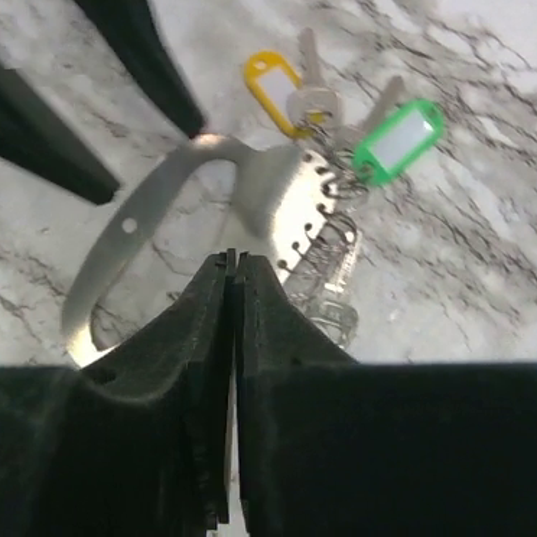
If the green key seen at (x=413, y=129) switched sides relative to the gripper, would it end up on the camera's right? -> no
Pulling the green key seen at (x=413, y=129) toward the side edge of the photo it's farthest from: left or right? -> left
